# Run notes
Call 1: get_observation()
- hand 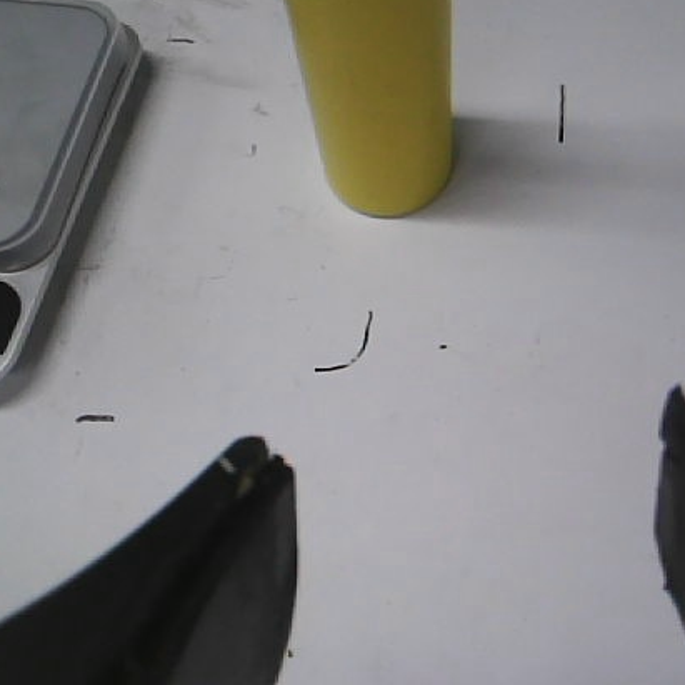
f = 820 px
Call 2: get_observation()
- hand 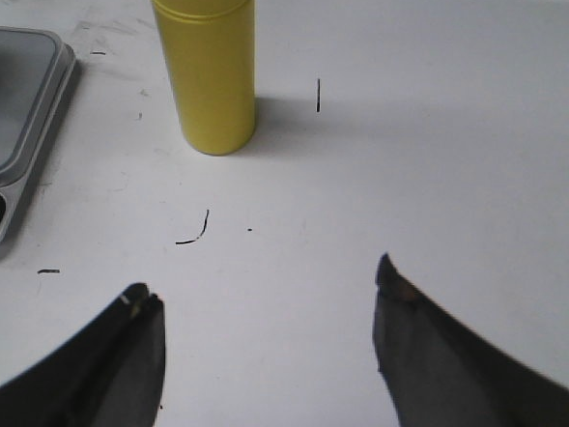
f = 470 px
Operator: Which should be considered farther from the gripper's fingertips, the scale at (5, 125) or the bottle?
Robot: The scale.
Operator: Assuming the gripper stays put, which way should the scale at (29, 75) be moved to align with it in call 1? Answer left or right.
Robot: Right.
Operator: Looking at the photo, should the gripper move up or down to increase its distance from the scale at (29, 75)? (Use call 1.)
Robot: Down.
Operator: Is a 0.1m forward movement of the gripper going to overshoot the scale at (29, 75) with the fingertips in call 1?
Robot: No.
